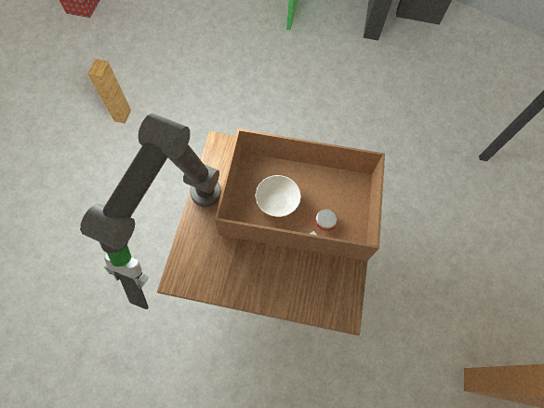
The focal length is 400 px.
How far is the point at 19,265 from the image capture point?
92.35 inches

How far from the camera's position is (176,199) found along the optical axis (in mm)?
2539

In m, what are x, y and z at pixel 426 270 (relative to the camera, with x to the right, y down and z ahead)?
(0.939, 0.404, 2.404)

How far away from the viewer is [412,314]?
2.30m

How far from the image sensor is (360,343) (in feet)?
7.31

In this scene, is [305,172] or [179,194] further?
[179,194]

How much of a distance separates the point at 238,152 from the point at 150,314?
1.15 metres

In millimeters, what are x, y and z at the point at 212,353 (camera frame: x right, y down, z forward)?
(-323, 810, 2185)

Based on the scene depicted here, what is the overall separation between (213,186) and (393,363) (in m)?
1.46

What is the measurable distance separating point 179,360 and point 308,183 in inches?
48.14

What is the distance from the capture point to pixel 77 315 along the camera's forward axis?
7.362 feet

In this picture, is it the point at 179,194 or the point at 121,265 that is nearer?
the point at 121,265

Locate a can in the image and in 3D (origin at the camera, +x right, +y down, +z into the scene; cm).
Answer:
(325, 220), at (21.7, 6.5, 159.5)

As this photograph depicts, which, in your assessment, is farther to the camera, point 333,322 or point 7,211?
point 7,211

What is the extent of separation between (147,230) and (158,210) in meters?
0.14

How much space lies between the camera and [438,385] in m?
2.15

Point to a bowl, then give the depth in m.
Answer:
[278,196], 1.665 m

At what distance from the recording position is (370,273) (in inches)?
93.99

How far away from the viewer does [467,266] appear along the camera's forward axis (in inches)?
95.33

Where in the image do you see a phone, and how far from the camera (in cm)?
(133, 292), 131.4 cm
